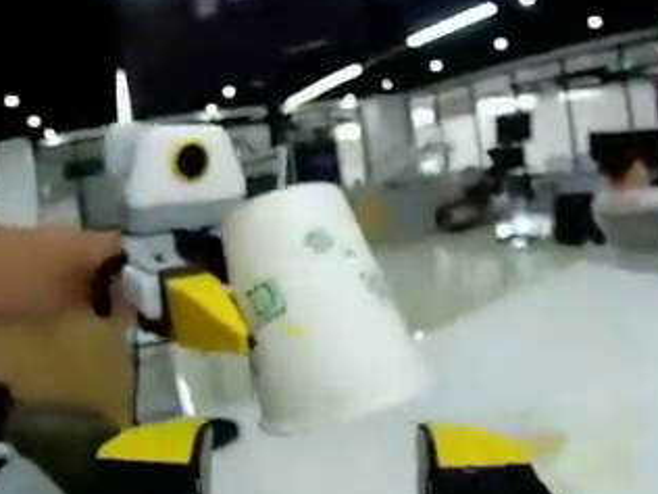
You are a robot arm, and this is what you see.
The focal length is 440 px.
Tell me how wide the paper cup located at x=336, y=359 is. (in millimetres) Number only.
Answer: 49
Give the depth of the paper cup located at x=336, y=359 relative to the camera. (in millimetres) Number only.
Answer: 139
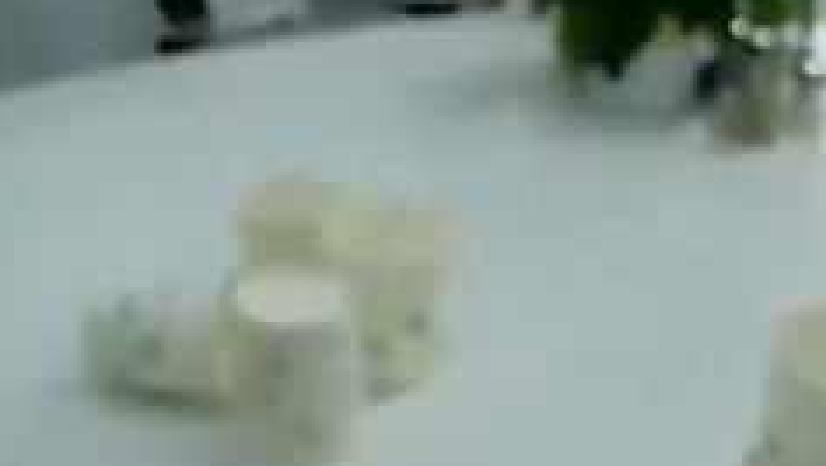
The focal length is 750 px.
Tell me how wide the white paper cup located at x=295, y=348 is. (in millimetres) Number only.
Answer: 59
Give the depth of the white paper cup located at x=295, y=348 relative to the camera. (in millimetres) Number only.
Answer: 316
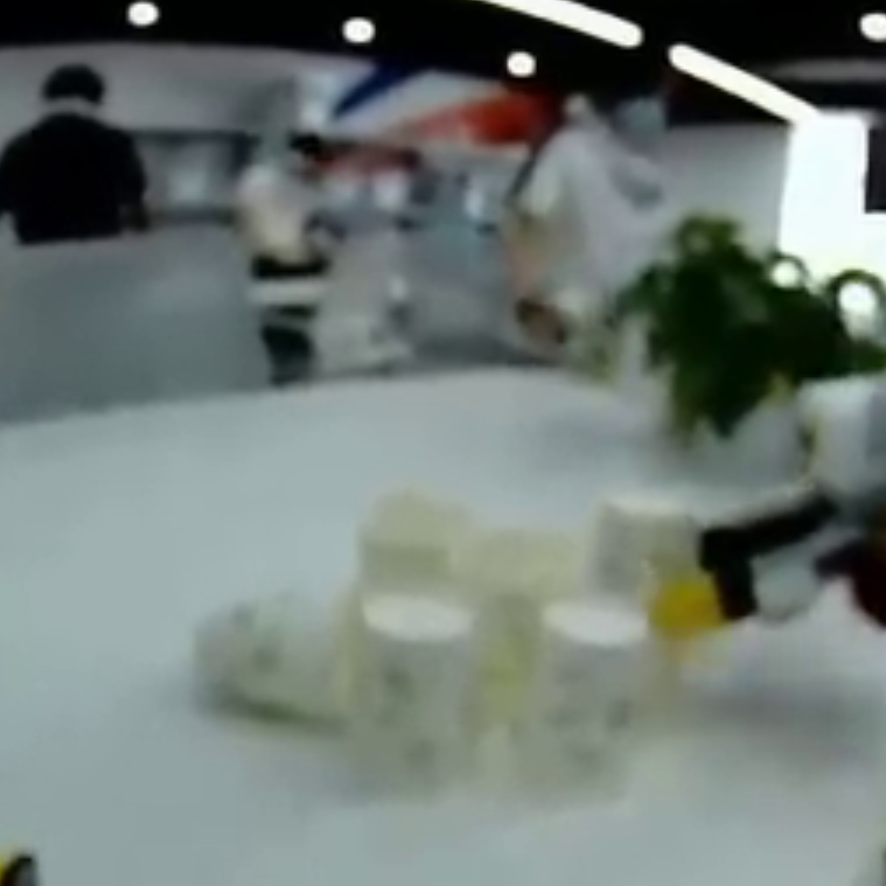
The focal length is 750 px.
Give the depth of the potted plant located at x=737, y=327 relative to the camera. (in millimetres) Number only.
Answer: 732
